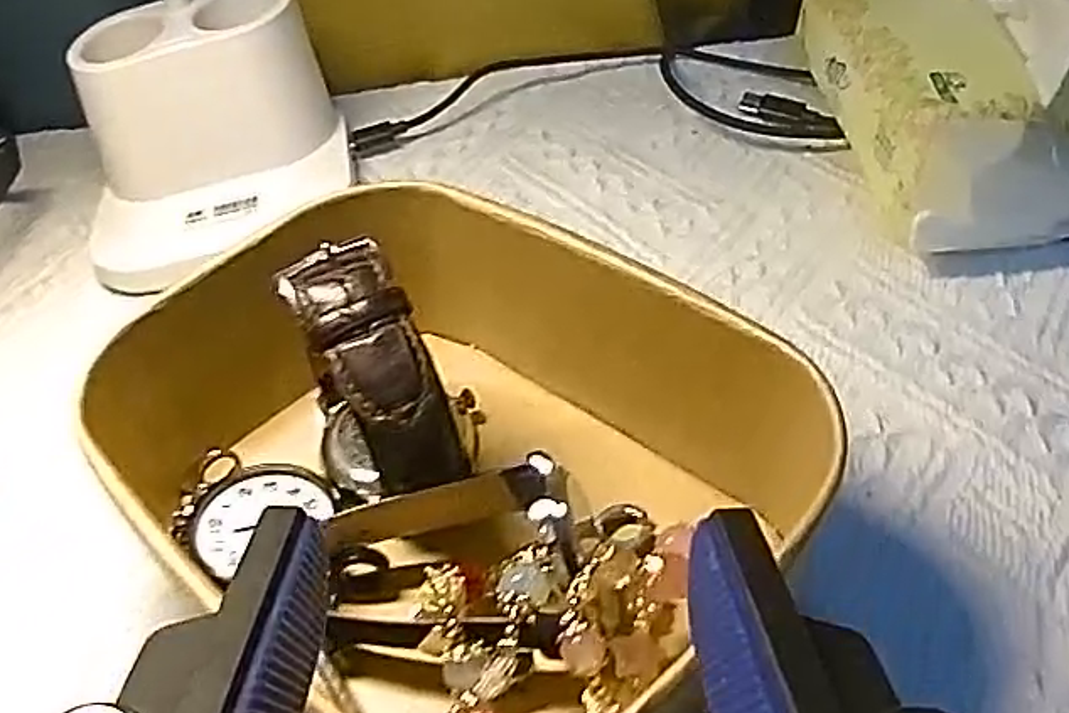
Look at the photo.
Query: Printing this photo line by line beginning at the top, would the desk lamp start printing later than the brown-strapped wristwatch?
1) no
2) yes
Result: 1
Query: If a curtain were drawn across the photo starting from the left edge, would the desk lamp be hidden before the centre is?
1) no
2) yes
Result: 2
Query: Once the picture is rotated 180 degrees, which would have the larger top-origin y pixel value, the brown-strapped wristwatch or the desk lamp?
1) the desk lamp
2) the brown-strapped wristwatch
Result: 1
Query: The desk lamp should sit in the middle of the final image. Trimming is not allowed, only adding canvas: which side, right or left?
1) left
2) right
Result: 1
Query: Would a small pan to the left move the brown-strapped wristwatch closer to the edge of the picture?
1) yes
2) no
Result: 2
